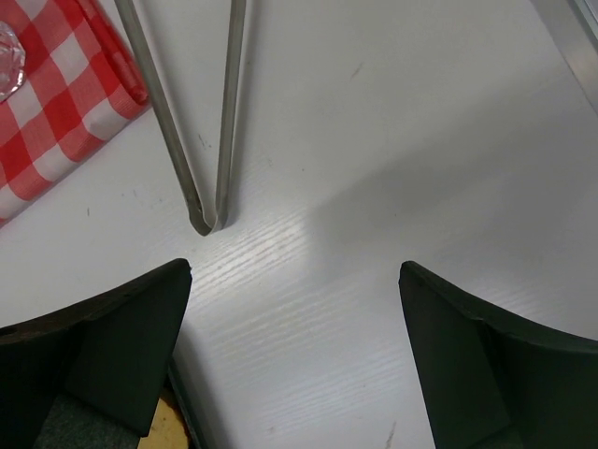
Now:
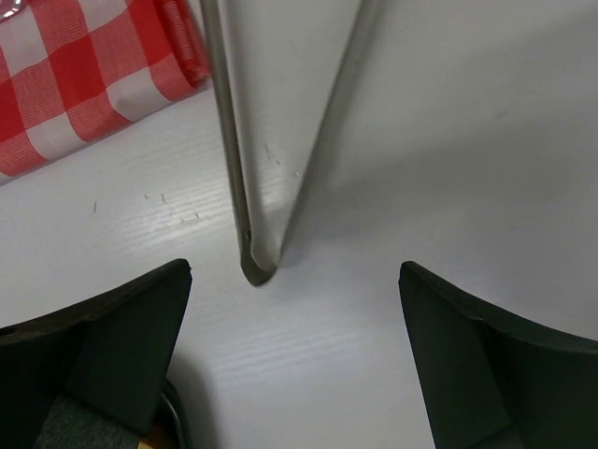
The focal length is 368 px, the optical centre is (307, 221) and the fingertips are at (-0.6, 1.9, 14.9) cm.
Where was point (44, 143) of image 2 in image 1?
[46, 169]
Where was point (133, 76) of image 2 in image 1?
[98, 106]
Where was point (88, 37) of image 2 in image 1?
[67, 89]
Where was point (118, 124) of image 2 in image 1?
[95, 144]
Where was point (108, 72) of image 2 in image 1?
[82, 108]
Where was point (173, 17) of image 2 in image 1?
[119, 61]
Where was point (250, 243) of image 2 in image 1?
[202, 211]
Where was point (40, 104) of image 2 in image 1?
[40, 142]
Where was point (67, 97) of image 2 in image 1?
[57, 132]
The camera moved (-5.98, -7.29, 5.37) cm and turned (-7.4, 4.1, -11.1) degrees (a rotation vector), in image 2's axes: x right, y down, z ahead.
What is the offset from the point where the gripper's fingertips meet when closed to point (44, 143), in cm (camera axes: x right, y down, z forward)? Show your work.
Match in image 1: (46, 169)
Lens distortion: small
Without the rotation = (46, 169) rotated by (7.4, -4.1, 11.1) degrees = (15, 58)
Shift in y = 58 - 143 = -85 px
Pixels from centre = 58 - 221 = -163 px
Depth = (focal length · move down - pixels from centre · move ahead) / shift = (368 · (-7.29) - (-163) · 5.37) / (-85) = (-2682.72 - (-875.31)) / (-85) = -1807.41 / (-85) = 21.3 cm
Right of the camera ≈ -15.5 cm
Down from the camera ≈ -4.6 cm
Offset = (right, down, depth) - fingertips = (-15.5, -4.6, 21.3) - (-0.6, 1.9, 14.9) = (-14.9, -6.5, 6.4) cm
Is that point where the fingertips would close? no
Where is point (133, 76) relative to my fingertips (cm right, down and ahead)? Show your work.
Match in image 1: (98, 106)
Lens distortion: small
Without the rotation = (98, 106) rotated by (7.4, -4.1, 11.1) degrees = (82, -1)
Shift in y = -1 - 76 = -77 px
Pixels from centre = -1 - 221 = -222 px
Depth = (focal length · move down - pixels from centre · move ahead) / shift = (368 · (-7.29) - (-222) · 5.37) / (-77) = (-2682.72 - (-1192.14)) / (-77) = -1490.58 / (-77) = 19.4 cm
Right of the camera ≈ -9.3 cm
Down from the camera ≈ -7.8 cm
Offset = (right, down, depth) - fingertips = (-9.3, -7.8, 19.4) - (-0.6, 1.9, 14.9) = (-8.7, -9.7, 4.5) cm
Is that point where the fingertips would close? no
